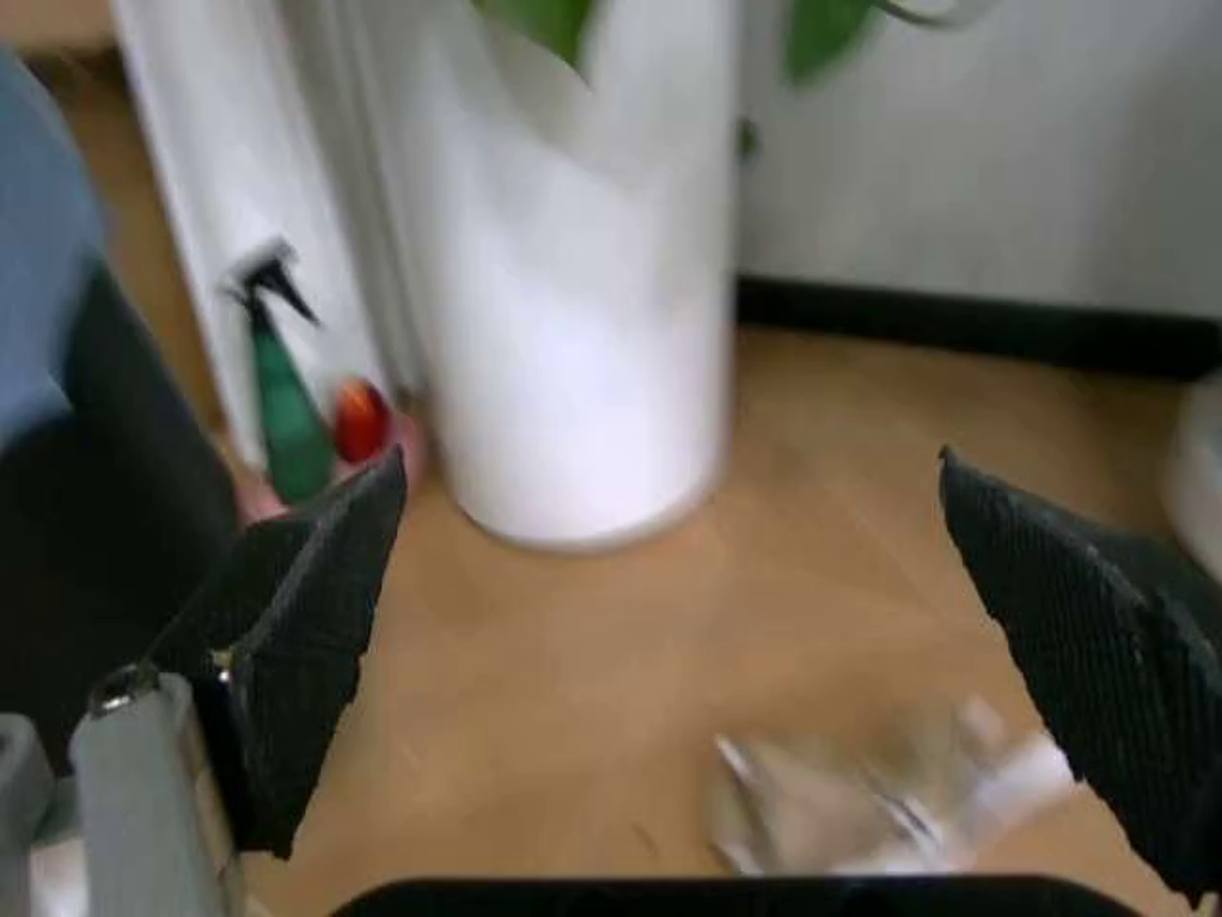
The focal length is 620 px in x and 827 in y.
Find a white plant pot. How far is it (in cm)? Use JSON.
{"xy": [562, 201], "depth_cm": 50.7}
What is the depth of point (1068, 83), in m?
0.717
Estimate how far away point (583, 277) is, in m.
0.535
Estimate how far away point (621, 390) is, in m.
0.588
